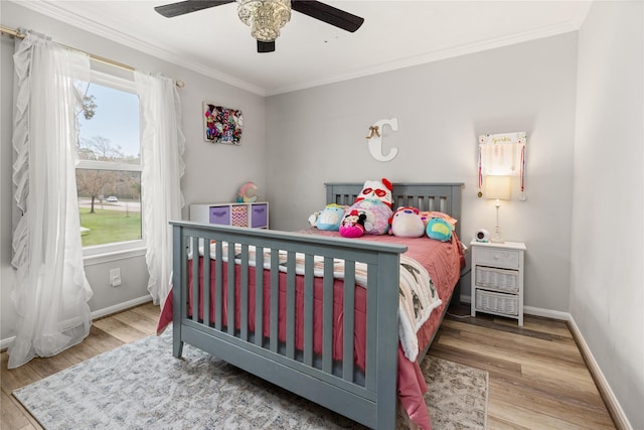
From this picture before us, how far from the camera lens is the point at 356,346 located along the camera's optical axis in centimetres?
134

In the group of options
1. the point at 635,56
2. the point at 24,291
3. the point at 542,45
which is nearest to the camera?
the point at 635,56

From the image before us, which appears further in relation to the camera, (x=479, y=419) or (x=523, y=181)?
(x=523, y=181)

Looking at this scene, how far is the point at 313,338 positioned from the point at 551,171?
98.3 inches

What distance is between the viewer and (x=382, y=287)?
1.22m

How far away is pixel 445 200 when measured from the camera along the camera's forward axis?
3.08 m

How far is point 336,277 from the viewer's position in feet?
4.54

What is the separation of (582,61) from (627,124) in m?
1.28

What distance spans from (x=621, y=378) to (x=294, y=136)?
3.64 m

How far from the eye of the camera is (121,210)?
9.45 feet

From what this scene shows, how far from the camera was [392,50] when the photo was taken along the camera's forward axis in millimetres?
3021

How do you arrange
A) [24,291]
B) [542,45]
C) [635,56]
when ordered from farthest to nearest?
[542,45] → [24,291] → [635,56]

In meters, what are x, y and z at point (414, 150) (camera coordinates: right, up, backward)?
(0.96, 0.67, -3.26)

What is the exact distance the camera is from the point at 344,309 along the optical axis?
4.38ft

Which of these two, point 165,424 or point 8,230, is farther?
point 8,230

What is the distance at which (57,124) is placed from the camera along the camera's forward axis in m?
2.20

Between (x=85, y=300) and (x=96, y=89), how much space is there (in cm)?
172

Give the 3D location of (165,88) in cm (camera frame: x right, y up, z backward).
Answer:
(-147, 119, -293)

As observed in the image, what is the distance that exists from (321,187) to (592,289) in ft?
8.89

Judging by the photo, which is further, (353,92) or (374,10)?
(353,92)

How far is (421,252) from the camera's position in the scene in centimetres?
212

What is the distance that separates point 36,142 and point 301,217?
104 inches

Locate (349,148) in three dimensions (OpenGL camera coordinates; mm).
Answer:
(325, 780, -3662)
